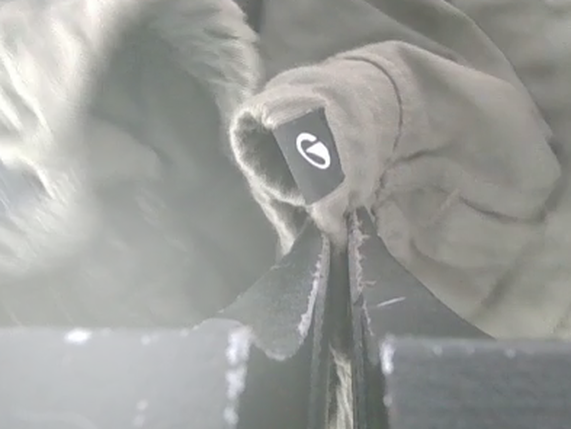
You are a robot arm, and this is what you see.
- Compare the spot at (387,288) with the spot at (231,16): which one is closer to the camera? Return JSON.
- {"value": "spot at (387,288)"}
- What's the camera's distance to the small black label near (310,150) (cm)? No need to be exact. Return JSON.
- {"value_cm": 14}
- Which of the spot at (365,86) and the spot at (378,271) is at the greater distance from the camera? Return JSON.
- {"value": "spot at (365,86)"}
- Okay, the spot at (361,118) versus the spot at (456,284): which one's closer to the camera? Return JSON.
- {"value": "spot at (361,118)"}
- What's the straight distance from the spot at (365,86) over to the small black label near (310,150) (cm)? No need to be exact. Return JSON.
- {"value_cm": 3}
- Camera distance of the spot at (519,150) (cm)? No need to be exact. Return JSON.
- {"value_cm": 19}
